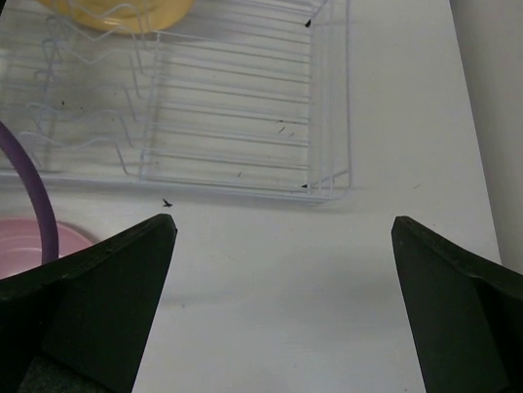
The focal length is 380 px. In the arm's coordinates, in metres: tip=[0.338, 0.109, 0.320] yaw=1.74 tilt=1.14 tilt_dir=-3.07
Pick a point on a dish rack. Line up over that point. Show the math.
Dish rack: at (226, 101)
Spot straight below the gripper: (238, 259)
Offset right in the picture ≈ -0.024 m
Offset up in the picture ≈ 0.193 m
Picture right, in the arm's axes = (cos(yaw), sin(yaw)) = (cos(1.74), sin(1.74)) = (-0.168, 0.986)
Picture up, in the arm's axes = (-sin(yaw), cos(yaw)) = (-0.986, -0.168)
Move = offset right × picture right + offset up × picture up = -0.024 × (-0.168, 0.986) + 0.193 × (-0.986, -0.168) = (-0.186, -0.056) m
New position = tip + move = (0.338, 0.109) + (-0.186, -0.056) = (0.152, 0.053) m
Distance to move = √((-0.186)² + (-0.056)²) = 0.194 m
Lined up already (within 0.02 m)? 0.194 ≥ 0.02, so no
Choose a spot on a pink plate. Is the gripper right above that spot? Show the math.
Pink plate: at (8, 243)
Spot straight below the gripper: (238, 259)
Offset right in the picture ≈ -0.235 m
Offset up in the picture ≈ 0.012 m
Picture right, in the arm's axes = (cos(yaw), sin(yaw)) = (cos(1.74), sin(1.74)) = (-0.168, 0.986)
Picture up, in the arm's axes = (-sin(yaw), cos(yaw)) = (-0.986, -0.168)
Move = offset right × picture right + offset up × picture up = -0.235 × (-0.168, 0.986) + 0.012 × (-0.986, -0.168) = (0.028, -0.234) m
New position = tip + move = (0.338, 0.109) + (0.028, -0.234) = (0.366, -0.125) m
Distance to move = √(0.028² + (-0.234)²) = 0.236 m
Lined up (within 0.02 m)? 0.236 ≥ 0.02, so no
